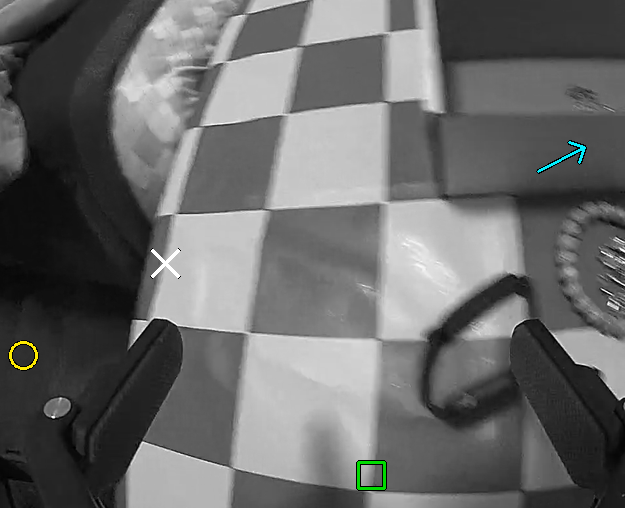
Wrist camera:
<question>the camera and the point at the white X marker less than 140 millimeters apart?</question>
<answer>No</answer>
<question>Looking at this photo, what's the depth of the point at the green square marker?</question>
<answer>174 millimeters</answer>
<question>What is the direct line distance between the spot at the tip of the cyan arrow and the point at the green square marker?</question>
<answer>187 millimeters</answer>
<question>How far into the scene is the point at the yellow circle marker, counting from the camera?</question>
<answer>879 millimeters</answer>
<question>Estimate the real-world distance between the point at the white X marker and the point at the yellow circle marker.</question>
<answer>973 millimeters</answer>
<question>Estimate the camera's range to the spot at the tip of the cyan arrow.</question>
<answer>154 millimeters</answer>
